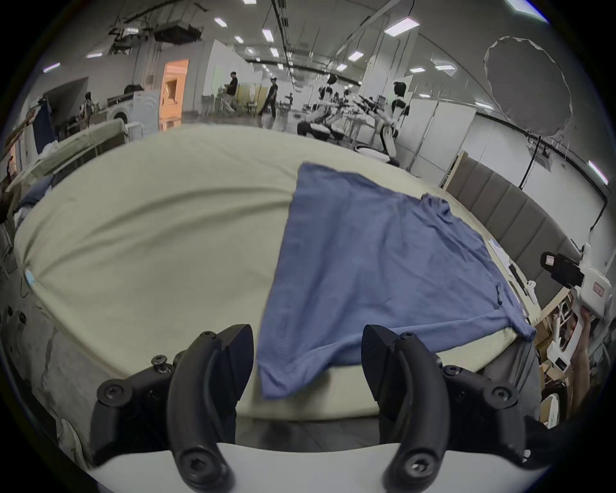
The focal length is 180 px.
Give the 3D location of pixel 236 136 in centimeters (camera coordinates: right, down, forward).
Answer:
(-28.6, -44.4, 61.0)

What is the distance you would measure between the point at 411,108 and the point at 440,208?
4219mm

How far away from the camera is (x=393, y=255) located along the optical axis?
255 millimetres

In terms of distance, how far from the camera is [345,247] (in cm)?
23.7

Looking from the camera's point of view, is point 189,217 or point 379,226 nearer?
point 189,217

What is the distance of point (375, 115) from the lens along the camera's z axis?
2.057 metres

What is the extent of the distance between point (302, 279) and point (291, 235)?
0.068 m

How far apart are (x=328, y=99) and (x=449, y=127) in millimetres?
2342

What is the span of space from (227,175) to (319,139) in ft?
12.397

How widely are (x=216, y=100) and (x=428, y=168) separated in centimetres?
714.7

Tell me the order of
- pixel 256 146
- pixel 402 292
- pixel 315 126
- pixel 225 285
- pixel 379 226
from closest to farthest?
1. pixel 225 285
2. pixel 402 292
3. pixel 379 226
4. pixel 256 146
5. pixel 315 126

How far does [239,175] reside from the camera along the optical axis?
327 mm

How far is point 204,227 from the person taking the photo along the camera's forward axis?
8.00 inches

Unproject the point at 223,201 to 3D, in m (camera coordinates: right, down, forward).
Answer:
(-0.128, -0.070, 0.250)

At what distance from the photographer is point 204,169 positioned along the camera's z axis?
32.4 cm

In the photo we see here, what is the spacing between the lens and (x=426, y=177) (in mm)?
2639

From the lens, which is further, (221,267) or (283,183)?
(283,183)

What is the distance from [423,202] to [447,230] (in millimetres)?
145

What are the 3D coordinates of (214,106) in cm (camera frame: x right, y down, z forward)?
(-345.5, -519.5, 477.9)

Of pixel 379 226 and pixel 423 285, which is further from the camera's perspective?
pixel 379 226

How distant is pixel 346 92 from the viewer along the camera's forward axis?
3.661 meters

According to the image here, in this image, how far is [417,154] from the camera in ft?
9.340

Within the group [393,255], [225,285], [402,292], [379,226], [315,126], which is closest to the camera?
[225,285]
